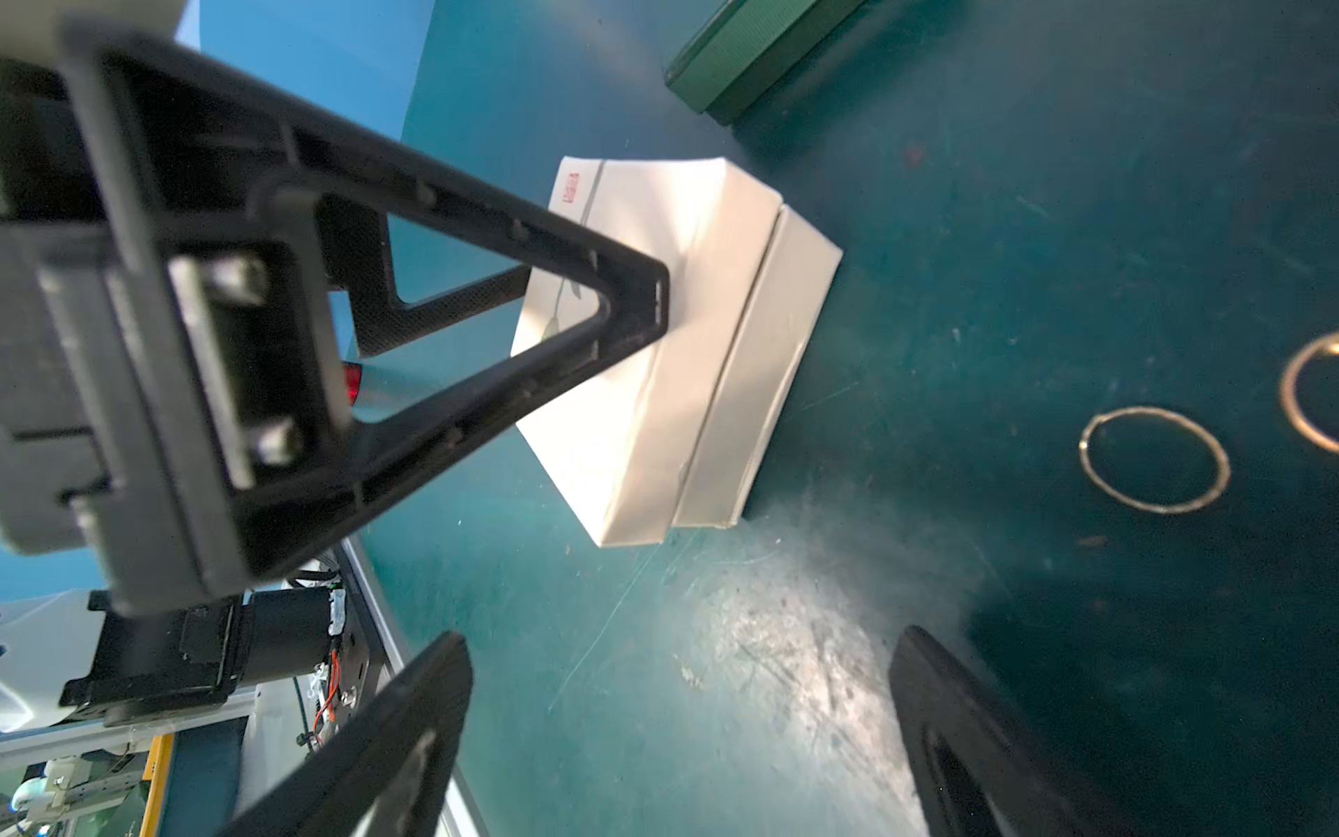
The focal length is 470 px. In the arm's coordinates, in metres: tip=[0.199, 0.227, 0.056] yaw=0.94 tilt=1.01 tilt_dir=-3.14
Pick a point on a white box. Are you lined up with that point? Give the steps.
White box: at (648, 446)
Going straight down, the gripper lands at: (809, 644)
Offset right in the picture ~ -0.017 m
Offset up in the picture ~ 0.047 m
Picture right, in the arm's axes = (cos(yaw), sin(yaw)) = (cos(0.94), sin(0.94)) = (0.590, 0.808)
Picture up, in the arm's axes = (-sin(yaw), cos(yaw)) = (-0.808, 0.590)
Move = offset right * picture right + offset up * picture up = -0.017 * (0.590, 0.808) + 0.047 * (-0.808, 0.590) = (-0.048, 0.014) m
Target = tip + move = (0.199, 0.227) + (-0.048, 0.014) = (0.151, 0.241) m
Length of the move = sqrt((-0.048)**2 + 0.014**2) = 0.050 m
Lined up (within 0.02 m)? 0.050 >= 0.02, so no
